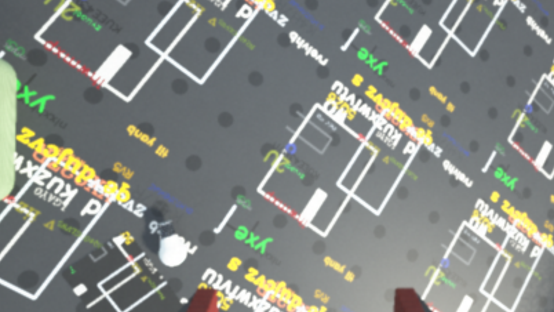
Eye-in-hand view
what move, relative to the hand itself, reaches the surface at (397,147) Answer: Right 9.1 cm, up 0.2 cm, forward 24.3 cm.
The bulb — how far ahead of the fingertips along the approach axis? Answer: ~14.1 cm.
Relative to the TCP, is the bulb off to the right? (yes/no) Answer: No.
